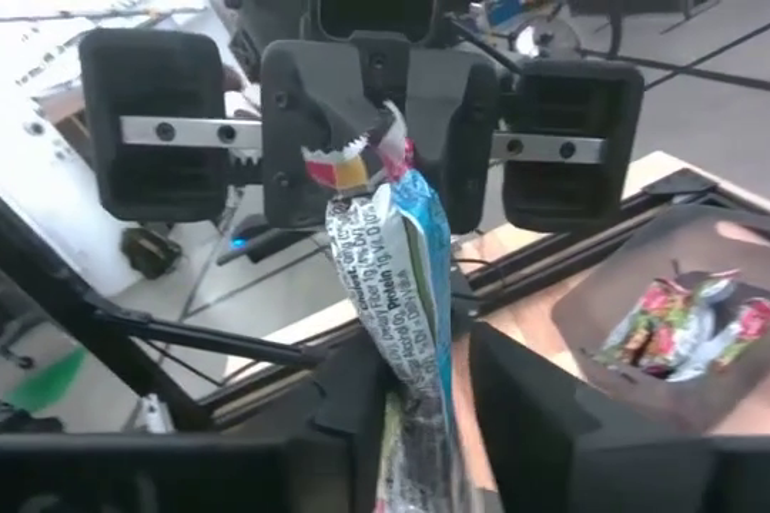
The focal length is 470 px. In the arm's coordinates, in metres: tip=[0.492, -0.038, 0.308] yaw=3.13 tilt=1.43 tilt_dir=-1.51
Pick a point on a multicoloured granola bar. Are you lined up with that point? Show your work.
Multicoloured granola bar: pixel (404, 298)
Spot straight below the gripper: (428, 338)
Gap right in the picture ~ 0.003 m
Gap up in the picture ~ -0.016 m, after correcting for the viewing angle (in raw pixels, the point is above the landing spot)
Picture right, in the arm's axes = (cos(yaw), sin(yaw)) = (cos(3.13), sin(3.13)) = (-1.000, 0.012)
Picture up, in the arm's axes = (-sin(yaw), cos(yaw)) = (-0.012, -1.000)
Move = gap right * picture right + gap up * picture up = 0.003 * (-1.000, 0.012) + (-0.016) * (-0.012, -1.000) = (-0.003, 0.016) m
New position = tip + move = (0.492, -0.038) + (-0.003, 0.016) = (0.489, -0.022) m
Length of the move = sqrt((-0.003)**2 + 0.016**2) = 0.016 m
Lined up (within 0.02 m)? 0.016 < 0.02, so yes
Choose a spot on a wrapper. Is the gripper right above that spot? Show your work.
Wrapper: pixel (411, 413)
Spot straight below the gripper: (428, 338)
Gap right in the picture ~ -0.007 m
Gap up in the picture ~ -0.019 m
Picture right, in the arm's axes = (cos(yaw), sin(yaw)) = (cos(3.13), sin(3.13)) = (-1.000, 0.012)
Picture up, in the arm's axes = (-sin(yaw), cos(yaw)) = (-0.012, -1.000)
Move = gap right * picture right + gap up * picture up = -0.007 * (-1.000, 0.012) + (-0.019) * (-0.012, -1.000) = (0.007, 0.019) m
New position = tip + move = (0.492, -0.038) + (0.007, 0.019) = (0.499, -0.019) m
Length of the move = sqrt(0.007**2 + 0.019**2) = 0.02025 m
Lined up (within 0.02 m)? 0.02025 >= 0.02, so no
